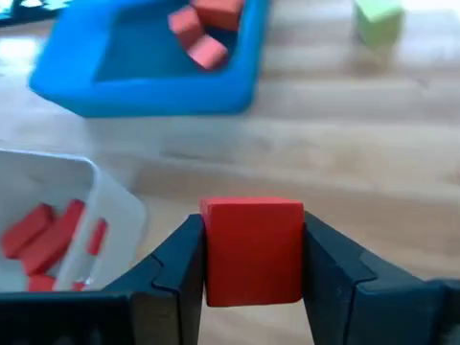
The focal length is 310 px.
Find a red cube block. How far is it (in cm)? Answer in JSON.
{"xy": [45, 250], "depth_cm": 31.0}
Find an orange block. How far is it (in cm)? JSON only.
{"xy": [207, 52], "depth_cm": 33.1}
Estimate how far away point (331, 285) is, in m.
0.071
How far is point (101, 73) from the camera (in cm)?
41.7
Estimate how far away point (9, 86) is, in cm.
49.3
